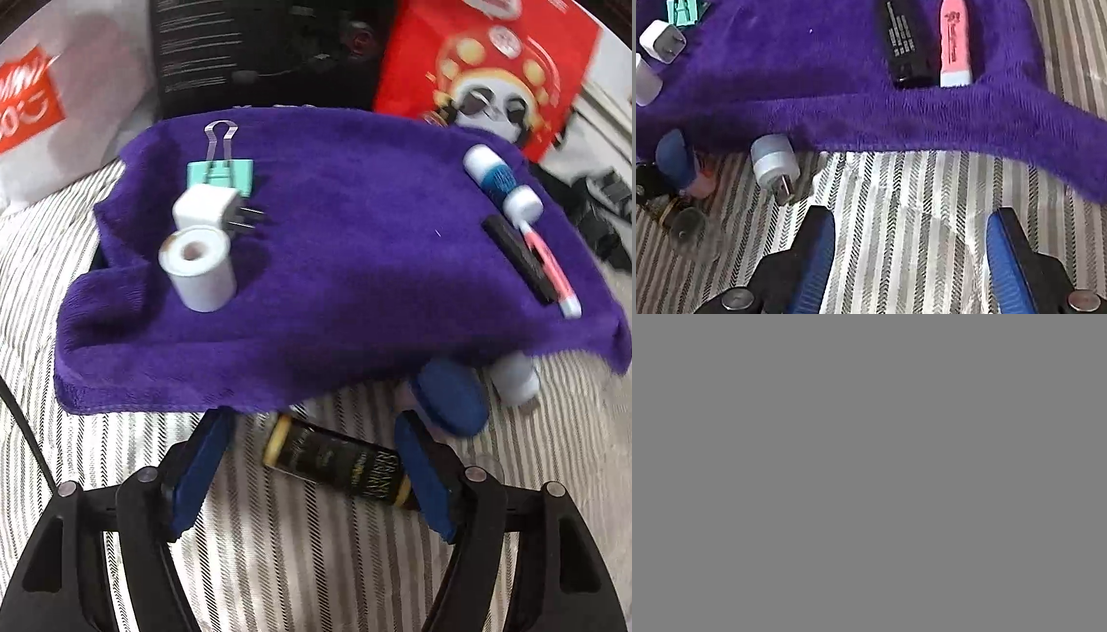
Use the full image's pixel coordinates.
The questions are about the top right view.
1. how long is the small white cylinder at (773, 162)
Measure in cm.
That's around 3.6 cm.
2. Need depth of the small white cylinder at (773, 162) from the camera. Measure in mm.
I'd say 201 mm.
